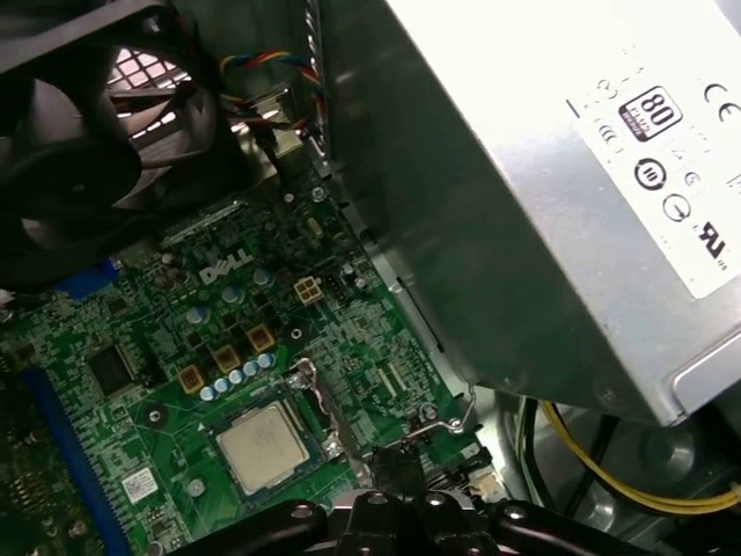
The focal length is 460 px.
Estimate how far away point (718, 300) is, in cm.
8.7
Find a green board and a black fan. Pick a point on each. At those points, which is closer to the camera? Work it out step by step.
Green board: pixel (158, 458), depth ~ 21.0 cm
Black fan: pixel (86, 188), depth ~ 13.2 cm
Compare the depths: 13.2 < 21.0
Answer: black fan
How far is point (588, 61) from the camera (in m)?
0.094
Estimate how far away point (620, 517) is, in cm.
22.6
